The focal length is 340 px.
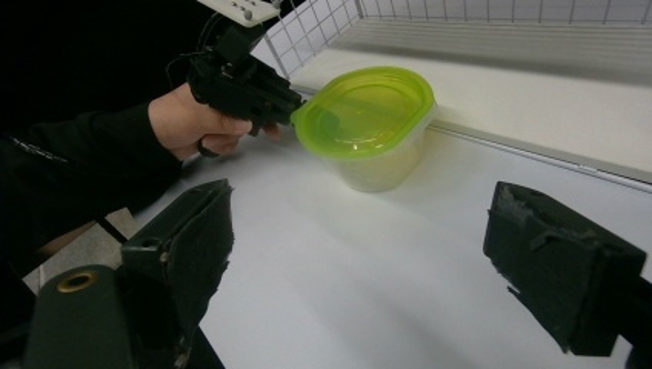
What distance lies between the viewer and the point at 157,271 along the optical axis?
6.3cm

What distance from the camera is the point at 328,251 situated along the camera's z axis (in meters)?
0.258

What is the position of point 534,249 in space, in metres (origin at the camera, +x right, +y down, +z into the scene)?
(0.047, 0.015, 0.075)

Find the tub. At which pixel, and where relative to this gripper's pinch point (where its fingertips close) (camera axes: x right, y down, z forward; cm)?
(369, 116), offset (2.5, -5.8, 14.0)

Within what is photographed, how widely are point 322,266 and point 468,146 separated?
15.3 cm

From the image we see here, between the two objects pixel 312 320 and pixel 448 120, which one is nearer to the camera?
pixel 312 320

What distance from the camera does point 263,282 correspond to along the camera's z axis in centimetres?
26.1

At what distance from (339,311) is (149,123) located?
25.7cm

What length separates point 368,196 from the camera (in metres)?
0.279

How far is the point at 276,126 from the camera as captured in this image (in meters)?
0.353

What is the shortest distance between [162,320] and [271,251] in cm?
21.4

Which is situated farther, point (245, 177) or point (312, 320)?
point (245, 177)

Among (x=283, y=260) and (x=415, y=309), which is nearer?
(x=415, y=309)

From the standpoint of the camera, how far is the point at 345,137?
24.4 centimetres

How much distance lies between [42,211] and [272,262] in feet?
0.858

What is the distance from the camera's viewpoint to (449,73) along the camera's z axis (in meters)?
0.323

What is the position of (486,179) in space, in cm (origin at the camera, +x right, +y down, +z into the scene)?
(12.0, -0.4, 24.8)

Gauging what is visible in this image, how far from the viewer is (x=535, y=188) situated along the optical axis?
0.750 ft
